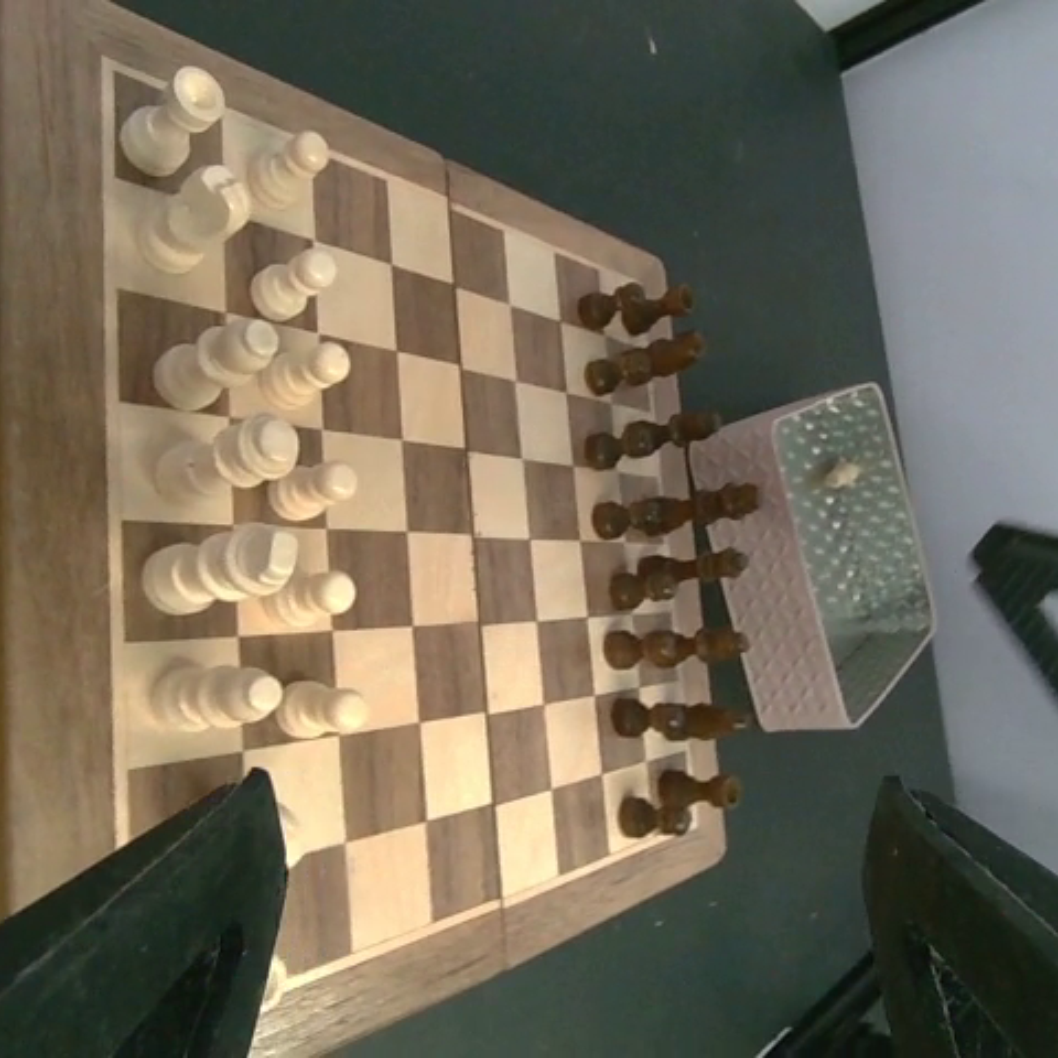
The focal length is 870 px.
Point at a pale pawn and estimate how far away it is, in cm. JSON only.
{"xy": [155, 137], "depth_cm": 22.4}
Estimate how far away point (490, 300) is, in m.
0.326
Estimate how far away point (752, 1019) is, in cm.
43.4
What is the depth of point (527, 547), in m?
0.323
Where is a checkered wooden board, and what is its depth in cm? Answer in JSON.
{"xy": [463, 810], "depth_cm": 28.2}
